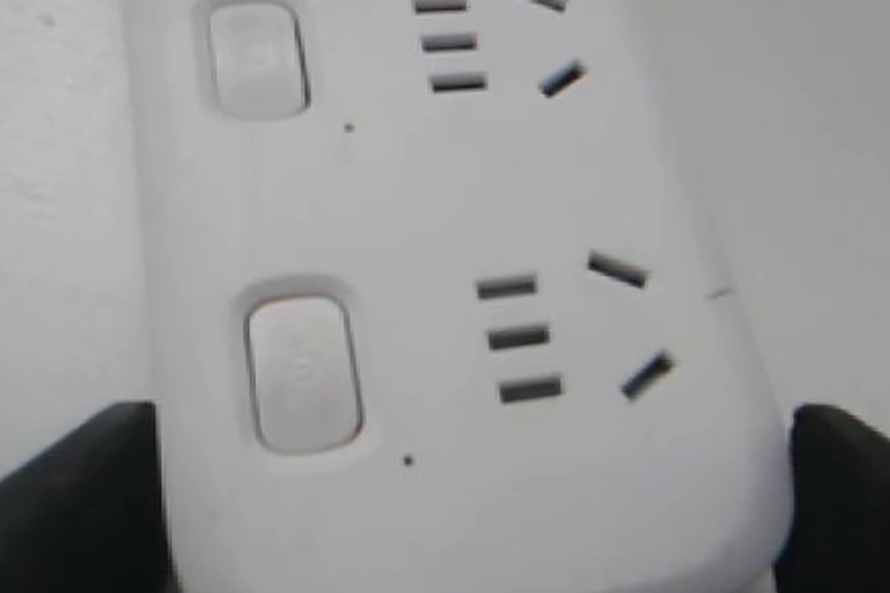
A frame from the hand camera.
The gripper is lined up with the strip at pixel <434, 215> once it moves 0.6 cm to the left and 3.3 cm up.
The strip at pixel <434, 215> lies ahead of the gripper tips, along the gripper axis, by 1.4 cm.
